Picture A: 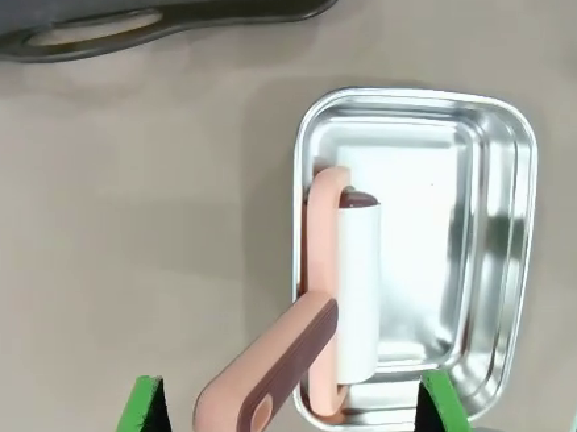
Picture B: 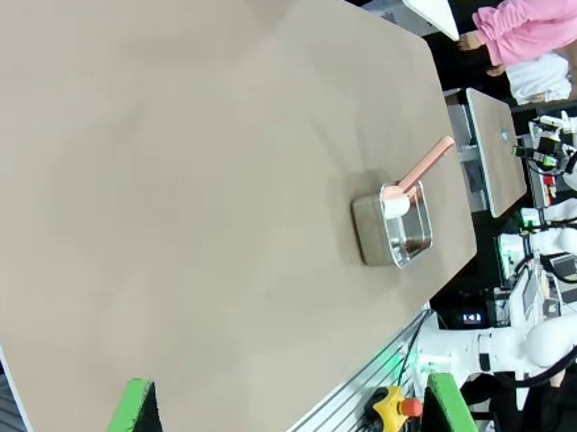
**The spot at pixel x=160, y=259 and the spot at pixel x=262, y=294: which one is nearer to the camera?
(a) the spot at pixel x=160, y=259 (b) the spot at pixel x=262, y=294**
a

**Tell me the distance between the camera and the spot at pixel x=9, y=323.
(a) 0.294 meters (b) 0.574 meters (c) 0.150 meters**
a

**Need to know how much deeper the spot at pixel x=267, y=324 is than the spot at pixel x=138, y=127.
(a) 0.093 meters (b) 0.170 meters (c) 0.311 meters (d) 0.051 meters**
a

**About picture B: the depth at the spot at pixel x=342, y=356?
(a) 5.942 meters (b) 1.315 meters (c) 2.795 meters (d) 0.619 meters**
d

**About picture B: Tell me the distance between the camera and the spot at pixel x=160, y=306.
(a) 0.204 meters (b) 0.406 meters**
b

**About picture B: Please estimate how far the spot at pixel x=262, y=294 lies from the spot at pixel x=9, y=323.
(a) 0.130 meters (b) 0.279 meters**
b

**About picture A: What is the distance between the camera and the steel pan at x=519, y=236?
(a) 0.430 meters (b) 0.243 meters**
b

